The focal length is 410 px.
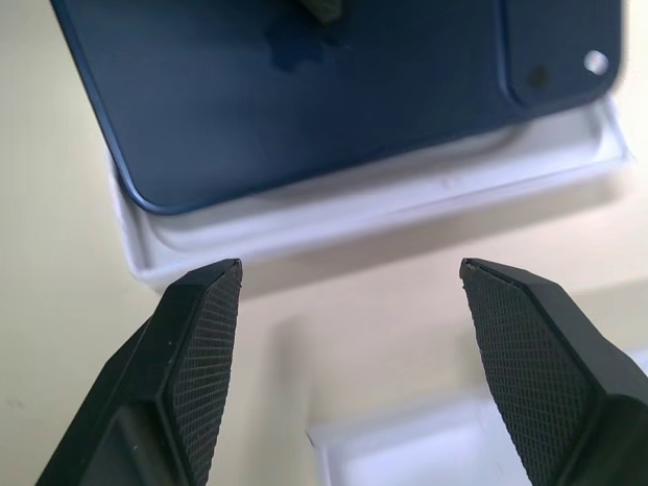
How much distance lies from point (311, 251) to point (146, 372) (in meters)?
0.080

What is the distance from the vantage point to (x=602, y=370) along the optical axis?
0.061 metres

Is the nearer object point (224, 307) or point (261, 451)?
point (224, 307)

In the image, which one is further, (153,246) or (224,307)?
(153,246)

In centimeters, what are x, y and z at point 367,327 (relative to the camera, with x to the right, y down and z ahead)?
(1.4, 2.7, 13.3)

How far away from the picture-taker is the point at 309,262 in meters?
0.135

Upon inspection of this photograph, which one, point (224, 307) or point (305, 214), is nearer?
point (224, 307)

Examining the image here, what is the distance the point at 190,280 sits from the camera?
0.081 m

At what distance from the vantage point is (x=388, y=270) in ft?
0.450

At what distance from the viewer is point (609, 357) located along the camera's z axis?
0.063 meters

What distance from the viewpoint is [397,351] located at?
13.1cm

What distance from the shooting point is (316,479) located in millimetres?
119

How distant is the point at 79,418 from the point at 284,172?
0.296 ft

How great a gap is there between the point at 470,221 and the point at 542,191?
0.031 m

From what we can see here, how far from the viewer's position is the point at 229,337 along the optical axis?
89 mm

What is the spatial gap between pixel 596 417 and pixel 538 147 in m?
0.116

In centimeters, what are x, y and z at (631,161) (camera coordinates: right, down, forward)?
(11.6, -3.1, 15.5)

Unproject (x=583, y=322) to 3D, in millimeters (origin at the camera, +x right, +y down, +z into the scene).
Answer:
(44, 14, 70)

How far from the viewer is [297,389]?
0.414 ft

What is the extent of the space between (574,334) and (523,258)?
0.263 feet

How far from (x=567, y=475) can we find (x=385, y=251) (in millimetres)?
83
